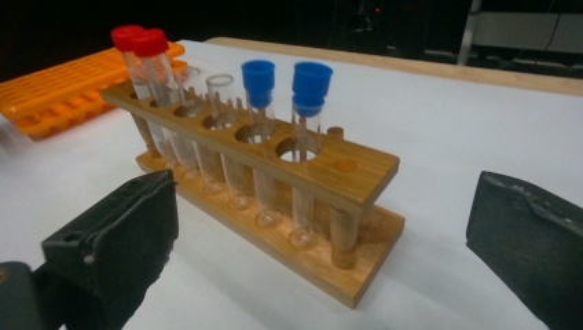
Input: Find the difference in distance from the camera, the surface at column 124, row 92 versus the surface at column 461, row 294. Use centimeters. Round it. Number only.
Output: 7
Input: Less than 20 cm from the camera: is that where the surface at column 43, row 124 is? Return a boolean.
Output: False
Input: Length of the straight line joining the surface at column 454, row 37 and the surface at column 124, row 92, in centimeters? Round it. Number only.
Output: 216
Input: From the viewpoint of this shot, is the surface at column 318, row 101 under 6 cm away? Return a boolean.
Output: False
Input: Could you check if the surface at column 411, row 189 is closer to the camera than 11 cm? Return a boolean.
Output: False
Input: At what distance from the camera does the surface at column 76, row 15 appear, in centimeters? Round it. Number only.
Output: 94
